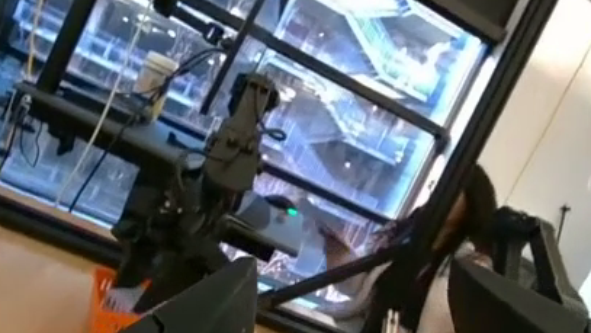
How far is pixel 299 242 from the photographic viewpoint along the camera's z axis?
1.299 m

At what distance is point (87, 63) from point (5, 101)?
1.205 m

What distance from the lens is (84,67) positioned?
3.246 m

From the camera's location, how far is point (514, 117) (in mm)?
3346

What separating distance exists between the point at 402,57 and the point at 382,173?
2.990ft

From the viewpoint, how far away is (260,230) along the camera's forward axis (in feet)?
3.972

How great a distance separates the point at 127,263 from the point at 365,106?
3217 millimetres

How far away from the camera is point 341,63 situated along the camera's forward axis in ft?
11.850

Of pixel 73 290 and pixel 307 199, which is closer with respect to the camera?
pixel 73 290

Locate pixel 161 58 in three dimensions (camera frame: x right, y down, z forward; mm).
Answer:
(-440, -352, 1584)

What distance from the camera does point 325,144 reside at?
365.2cm

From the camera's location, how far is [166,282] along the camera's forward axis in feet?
1.879

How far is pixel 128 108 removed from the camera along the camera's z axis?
1391 millimetres

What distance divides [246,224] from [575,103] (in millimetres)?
3118

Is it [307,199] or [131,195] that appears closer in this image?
[131,195]

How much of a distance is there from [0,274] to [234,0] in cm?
310.1

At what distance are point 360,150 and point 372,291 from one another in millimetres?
2883

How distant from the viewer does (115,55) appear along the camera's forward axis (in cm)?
325.6

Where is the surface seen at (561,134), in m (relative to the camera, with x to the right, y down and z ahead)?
(1.940, -0.233, 3.379)

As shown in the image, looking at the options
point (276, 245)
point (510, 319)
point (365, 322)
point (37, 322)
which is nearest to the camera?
point (510, 319)

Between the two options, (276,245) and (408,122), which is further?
(408,122)

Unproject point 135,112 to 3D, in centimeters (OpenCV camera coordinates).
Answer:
(-47.1, -15.7, 141.0)

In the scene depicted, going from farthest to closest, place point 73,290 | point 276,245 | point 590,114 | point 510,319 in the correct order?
point 590,114, point 276,245, point 73,290, point 510,319
